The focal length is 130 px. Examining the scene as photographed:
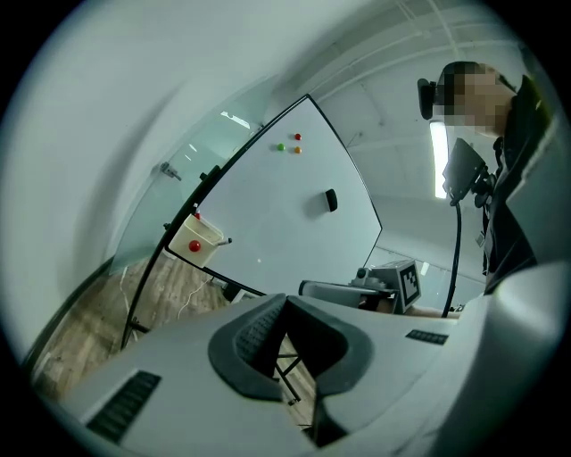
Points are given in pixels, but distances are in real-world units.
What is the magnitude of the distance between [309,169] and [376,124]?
98.48 inches

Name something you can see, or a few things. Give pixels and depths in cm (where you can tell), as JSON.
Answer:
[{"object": "box", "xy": [197, 242], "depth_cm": 31.2}, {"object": "marker", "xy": [224, 239]}]

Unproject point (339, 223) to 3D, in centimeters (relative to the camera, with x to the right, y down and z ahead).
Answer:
(30.4, -2.3, 72.6)

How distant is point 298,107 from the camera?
0.480 meters

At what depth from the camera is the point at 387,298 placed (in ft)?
0.462

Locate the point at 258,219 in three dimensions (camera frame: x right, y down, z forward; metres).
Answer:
(-0.102, -0.032, 0.497)

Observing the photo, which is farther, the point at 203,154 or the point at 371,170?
the point at 371,170

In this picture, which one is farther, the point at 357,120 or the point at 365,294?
the point at 357,120

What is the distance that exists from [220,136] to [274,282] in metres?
1.338

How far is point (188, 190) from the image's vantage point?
1076mm

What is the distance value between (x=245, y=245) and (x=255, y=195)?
189mm

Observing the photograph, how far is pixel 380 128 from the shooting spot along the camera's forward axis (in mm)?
1779

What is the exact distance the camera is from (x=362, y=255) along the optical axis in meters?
0.943

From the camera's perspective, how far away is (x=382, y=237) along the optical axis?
2751mm

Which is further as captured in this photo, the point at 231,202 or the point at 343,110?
the point at 343,110

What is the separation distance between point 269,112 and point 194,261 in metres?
2.506

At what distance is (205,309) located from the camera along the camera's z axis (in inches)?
50.08

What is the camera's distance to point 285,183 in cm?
52.3
